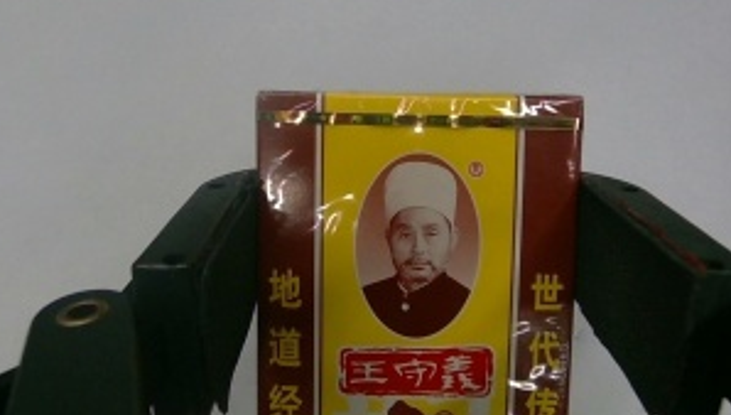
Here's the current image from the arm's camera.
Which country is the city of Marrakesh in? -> Marrakesh is in Morocco.
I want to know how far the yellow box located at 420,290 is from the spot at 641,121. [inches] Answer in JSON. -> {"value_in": 5.3}
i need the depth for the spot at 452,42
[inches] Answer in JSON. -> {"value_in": 7.9}
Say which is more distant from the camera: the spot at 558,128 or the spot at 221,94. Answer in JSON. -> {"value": "spot at 221,94"}
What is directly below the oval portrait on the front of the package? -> A red label with white characters
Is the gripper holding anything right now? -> Yes, it has a yellow and brown box between its dark jaws.
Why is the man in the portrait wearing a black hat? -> His hat is white, not black.
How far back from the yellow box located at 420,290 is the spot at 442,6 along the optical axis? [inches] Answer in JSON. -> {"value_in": 4.7}
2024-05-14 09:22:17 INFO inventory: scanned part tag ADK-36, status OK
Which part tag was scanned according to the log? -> The scanned part tag was ADK-36.
